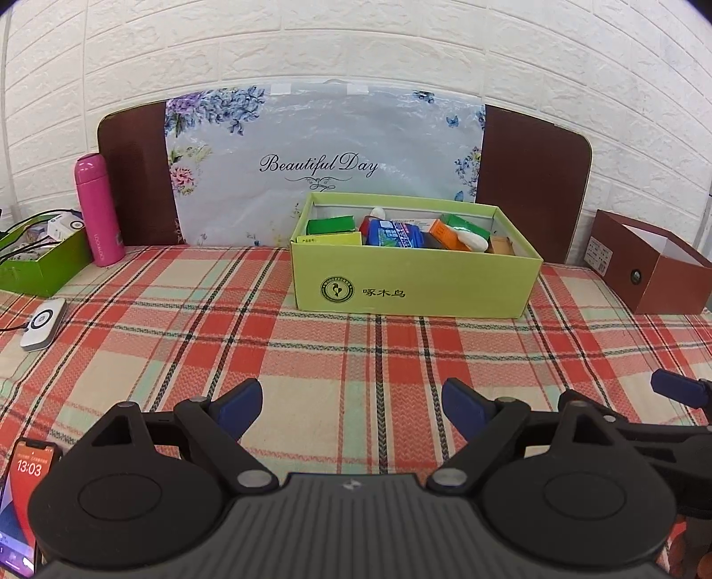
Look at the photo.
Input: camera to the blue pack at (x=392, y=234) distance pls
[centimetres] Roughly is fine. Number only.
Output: 34
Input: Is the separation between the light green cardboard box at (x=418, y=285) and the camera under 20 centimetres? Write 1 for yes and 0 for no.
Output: 0
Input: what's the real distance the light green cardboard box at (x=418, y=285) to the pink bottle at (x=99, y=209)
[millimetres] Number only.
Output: 512
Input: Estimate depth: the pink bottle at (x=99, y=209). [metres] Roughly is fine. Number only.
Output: 0.42
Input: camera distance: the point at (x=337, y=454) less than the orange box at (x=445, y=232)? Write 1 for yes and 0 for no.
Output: 1
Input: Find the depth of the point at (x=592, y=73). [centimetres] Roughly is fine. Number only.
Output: 34
